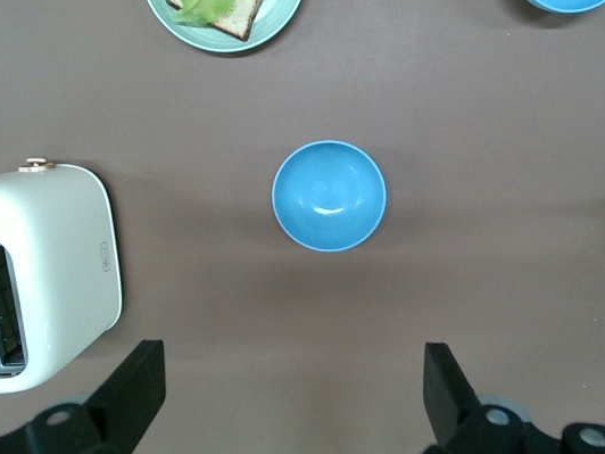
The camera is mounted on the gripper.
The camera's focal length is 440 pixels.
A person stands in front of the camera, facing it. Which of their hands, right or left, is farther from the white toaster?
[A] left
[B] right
A
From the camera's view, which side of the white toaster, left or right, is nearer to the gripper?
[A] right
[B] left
A
